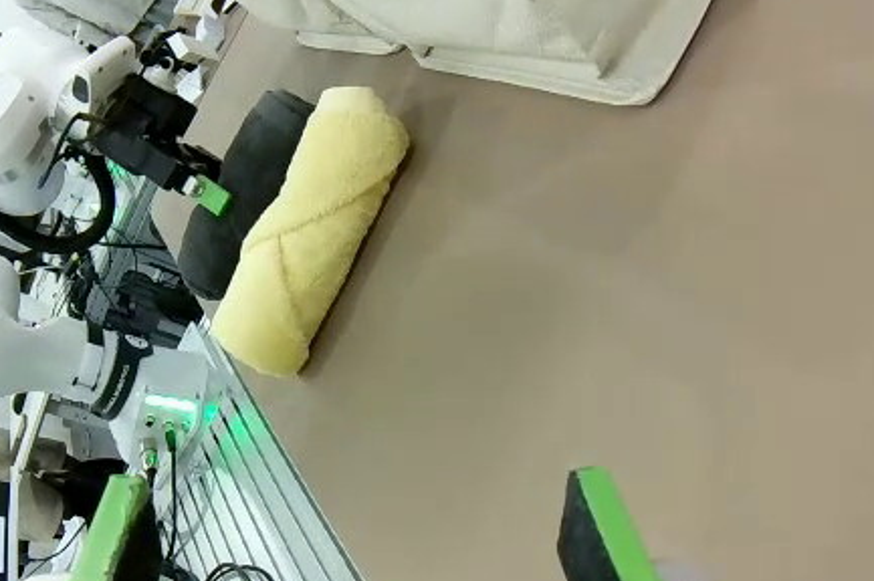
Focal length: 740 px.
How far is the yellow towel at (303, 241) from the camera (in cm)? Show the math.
Real size ≈ 21.9 cm
Edges: (245, 362), (375, 93)
Size in pixels = sqrt((375 - 245)^2 + (362 - 93)^2) = 299 px
Distance from the camera = focal length * real size / size in pixels = 740 * 21.9 / 299 = 54.2 cm
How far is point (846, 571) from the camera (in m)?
0.215
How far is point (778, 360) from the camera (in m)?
0.270
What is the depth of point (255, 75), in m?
0.936
